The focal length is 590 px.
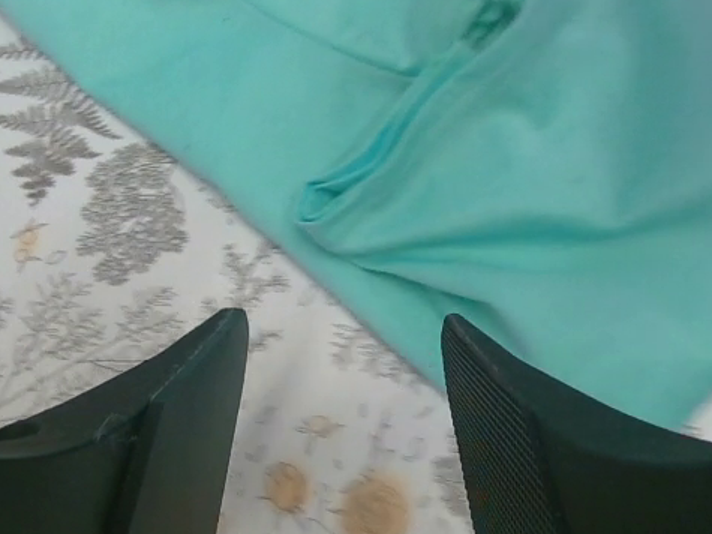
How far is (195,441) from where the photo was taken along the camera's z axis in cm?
10.4

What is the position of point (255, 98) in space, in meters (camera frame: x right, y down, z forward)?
(-0.048, -0.081, 0.278)

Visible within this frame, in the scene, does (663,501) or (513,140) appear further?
(513,140)

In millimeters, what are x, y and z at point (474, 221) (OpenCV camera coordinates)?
(53, -21, 266)

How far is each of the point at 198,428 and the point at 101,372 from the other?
0.589 ft

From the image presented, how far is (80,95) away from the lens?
0.284 meters

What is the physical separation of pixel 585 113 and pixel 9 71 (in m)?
0.283

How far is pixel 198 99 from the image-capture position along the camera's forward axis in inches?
10.93

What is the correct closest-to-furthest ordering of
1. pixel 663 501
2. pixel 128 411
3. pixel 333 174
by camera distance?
pixel 663 501 → pixel 128 411 → pixel 333 174

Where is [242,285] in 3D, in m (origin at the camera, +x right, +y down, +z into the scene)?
(-0.052, 0.008, 0.267)

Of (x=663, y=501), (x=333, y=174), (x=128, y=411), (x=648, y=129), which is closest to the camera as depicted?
(x=663, y=501)

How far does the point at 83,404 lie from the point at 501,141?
231 millimetres

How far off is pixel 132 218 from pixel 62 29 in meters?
0.104

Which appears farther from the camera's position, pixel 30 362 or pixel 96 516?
pixel 30 362

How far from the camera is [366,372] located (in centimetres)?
25.9

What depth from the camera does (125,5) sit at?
0.936ft

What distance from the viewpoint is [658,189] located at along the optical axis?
268mm

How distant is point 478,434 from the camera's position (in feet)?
0.351

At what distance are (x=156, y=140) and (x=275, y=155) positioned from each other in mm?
58

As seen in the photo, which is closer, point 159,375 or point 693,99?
point 159,375

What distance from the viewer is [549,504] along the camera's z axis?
0.071 m

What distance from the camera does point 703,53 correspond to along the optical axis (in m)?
0.278

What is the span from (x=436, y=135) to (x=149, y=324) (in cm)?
15.7
